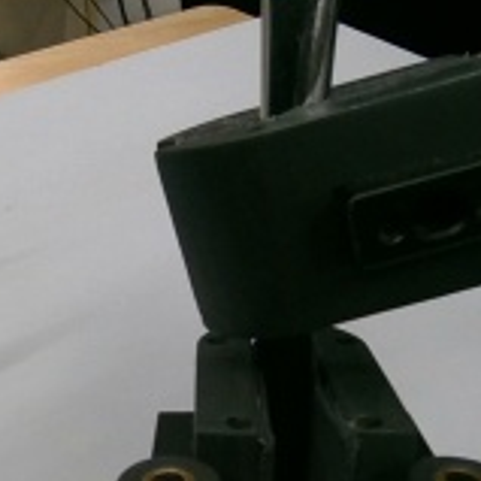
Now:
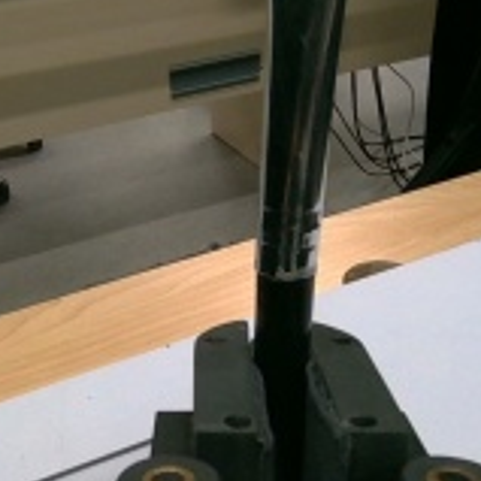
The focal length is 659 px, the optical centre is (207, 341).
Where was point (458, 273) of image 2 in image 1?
[74, 89]
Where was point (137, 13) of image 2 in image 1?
out of view
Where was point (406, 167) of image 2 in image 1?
hidden
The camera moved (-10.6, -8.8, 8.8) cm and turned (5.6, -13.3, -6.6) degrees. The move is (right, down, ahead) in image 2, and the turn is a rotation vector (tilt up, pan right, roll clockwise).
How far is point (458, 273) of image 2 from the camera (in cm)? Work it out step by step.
Same point in image 1: (74, 89)
Lens distortion: small
Corrected for the turn = (74, 89) rotated by (-5.6, 13.3, 6.6) degrees = (255, 159)
Disparity in x = 255 - 458 = -203 px
Pixels from centre = 255 - 207 = 48 px
Depth = (focal length * move right - pixels from centre * move ahead) / disparity = (659 * (-10.6) - 48 * 8.8) / (-203) = (-6985.4 - 422.4) / (-203) = -7407.8 / (-203) = 36.5 cm
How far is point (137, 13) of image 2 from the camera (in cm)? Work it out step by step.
Same point in image 1: out of view, so can't triangulate
Depth by eye ~ 125.0 cm
